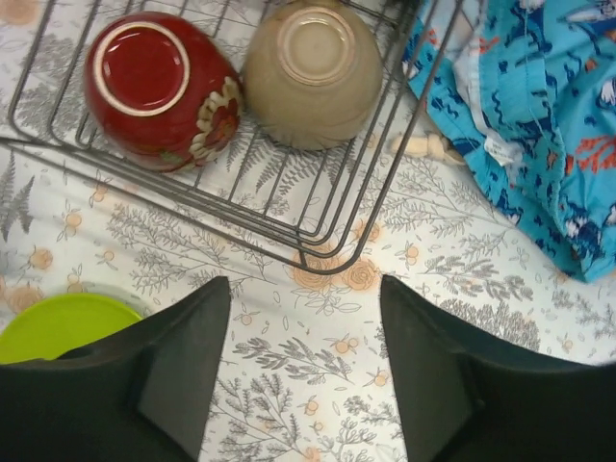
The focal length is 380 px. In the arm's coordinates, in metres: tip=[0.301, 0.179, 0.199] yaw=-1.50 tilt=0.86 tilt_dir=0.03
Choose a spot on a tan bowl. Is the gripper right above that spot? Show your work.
Tan bowl: at (313, 67)
Spot straight below the gripper: (297, 254)
Offset right in the picture ≈ 0.010 m
Offset up in the picture ≈ 0.129 m
Picture right, in the arm's axes = (cos(yaw), sin(yaw)) = (cos(-1.50), sin(-1.50)) = (0.071, -0.997)
Picture up, in the arm's axes = (-sin(yaw), cos(yaw)) = (0.997, 0.071)
Move = offset right × picture right + offset up × picture up = 0.010 × (0.071, -0.997) + 0.129 × (0.997, 0.071) = (0.129, -0.001) m
Target = tip + move = (0.301, 0.179) + (0.129, -0.001) = (0.430, 0.178) m
Length of the move = √(0.129² + (-0.001)²) = 0.129 m
Lined up (within 0.02 m)? 0.129 ≥ 0.02, so no
